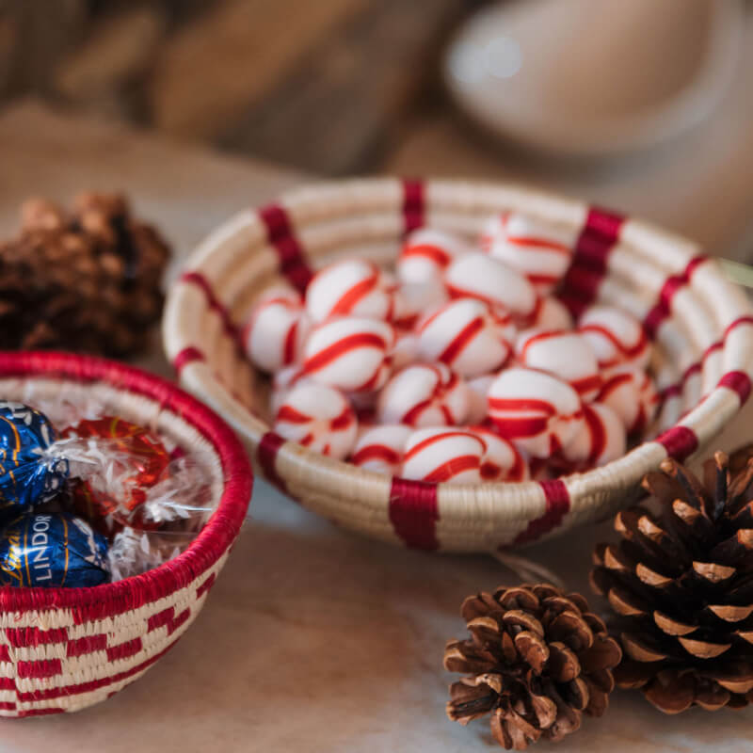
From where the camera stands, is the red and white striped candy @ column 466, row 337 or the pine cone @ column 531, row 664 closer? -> pine cone
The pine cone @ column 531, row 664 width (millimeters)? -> 37
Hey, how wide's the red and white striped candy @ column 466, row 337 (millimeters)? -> 20
